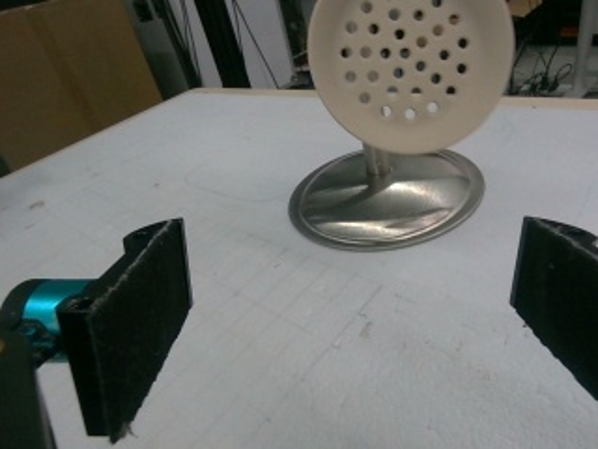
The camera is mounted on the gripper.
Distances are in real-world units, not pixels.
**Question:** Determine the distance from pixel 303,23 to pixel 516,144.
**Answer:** about 324.6 centimetres

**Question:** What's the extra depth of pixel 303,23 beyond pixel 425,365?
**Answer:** about 300.1 centimetres

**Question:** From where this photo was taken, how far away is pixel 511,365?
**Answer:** about 17.1 centimetres

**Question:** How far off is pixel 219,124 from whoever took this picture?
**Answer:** about 55.7 centimetres

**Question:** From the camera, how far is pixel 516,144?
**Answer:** about 31.6 centimetres

